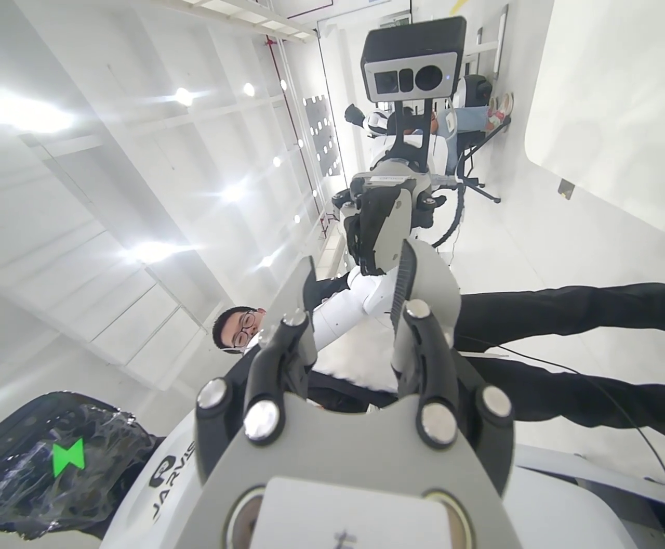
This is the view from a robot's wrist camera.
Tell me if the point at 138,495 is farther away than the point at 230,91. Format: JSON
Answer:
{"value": false}
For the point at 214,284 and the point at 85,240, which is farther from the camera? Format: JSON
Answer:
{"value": "point at 214,284"}
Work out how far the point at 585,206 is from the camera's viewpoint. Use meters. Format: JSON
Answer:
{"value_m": 1.2}
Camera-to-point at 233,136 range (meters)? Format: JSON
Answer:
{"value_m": 3.8}
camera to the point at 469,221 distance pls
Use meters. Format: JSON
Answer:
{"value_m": 3.0}
